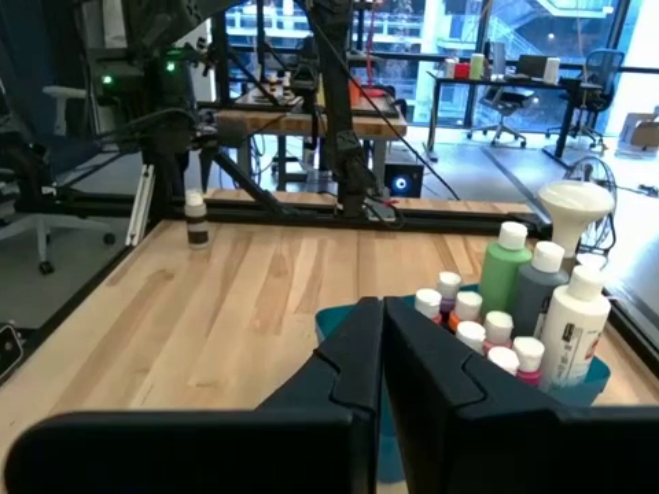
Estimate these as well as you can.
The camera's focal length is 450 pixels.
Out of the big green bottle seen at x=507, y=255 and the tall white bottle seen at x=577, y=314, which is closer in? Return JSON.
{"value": "tall white bottle"}

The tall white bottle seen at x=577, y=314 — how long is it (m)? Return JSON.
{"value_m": 0.116}

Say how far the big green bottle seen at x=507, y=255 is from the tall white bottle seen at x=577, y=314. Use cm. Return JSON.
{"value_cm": 10.3}

